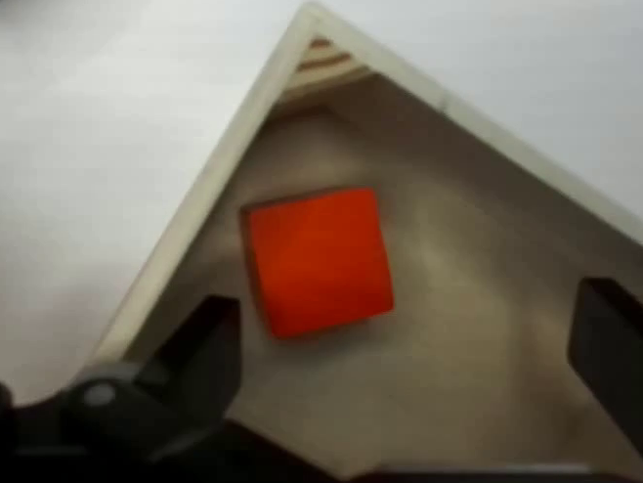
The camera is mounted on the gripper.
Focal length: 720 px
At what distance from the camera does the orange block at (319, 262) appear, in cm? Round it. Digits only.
18

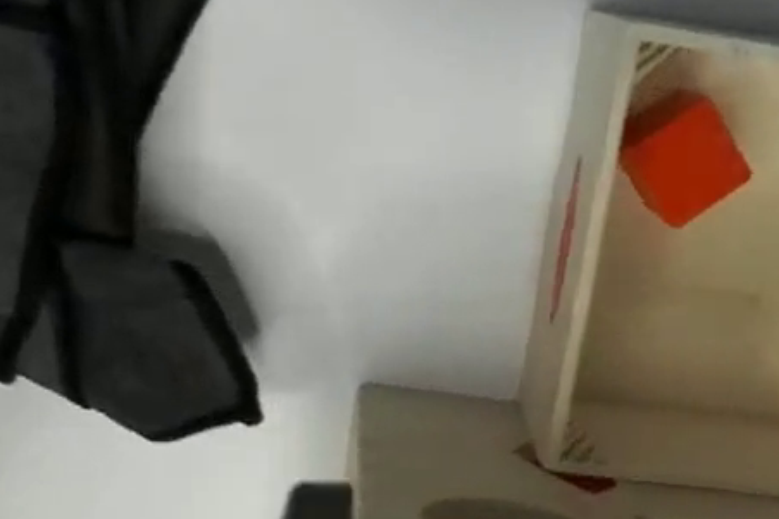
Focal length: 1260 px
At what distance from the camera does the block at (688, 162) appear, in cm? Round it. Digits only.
39

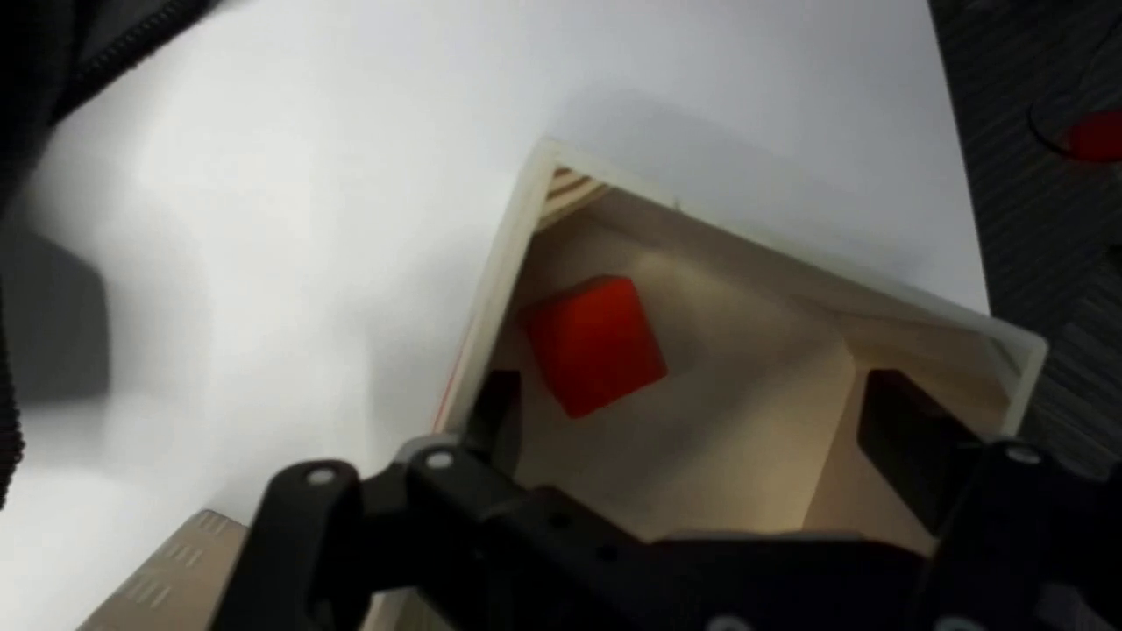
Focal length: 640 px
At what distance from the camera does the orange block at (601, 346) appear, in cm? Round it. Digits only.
18

